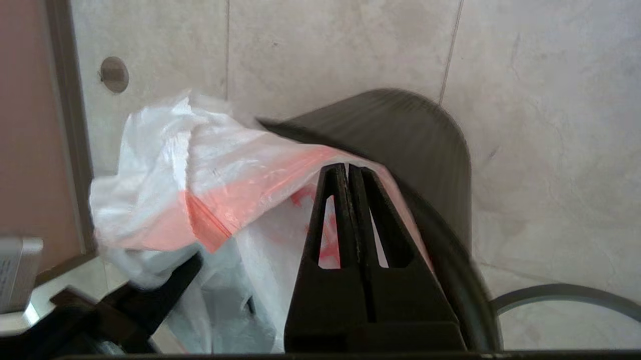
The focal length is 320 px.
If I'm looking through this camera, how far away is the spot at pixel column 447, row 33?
About 34.7cm.

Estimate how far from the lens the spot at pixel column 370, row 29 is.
That's 38.0cm.

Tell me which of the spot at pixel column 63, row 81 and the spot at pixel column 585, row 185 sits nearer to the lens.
Should be the spot at pixel column 585, row 185.

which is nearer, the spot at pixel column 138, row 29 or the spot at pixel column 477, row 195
The spot at pixel column 477, row 195.

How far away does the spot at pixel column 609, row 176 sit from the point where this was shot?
It's roughly 34.3cm from the lens.

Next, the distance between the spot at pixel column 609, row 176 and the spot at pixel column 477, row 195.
Just about 13.0cm.

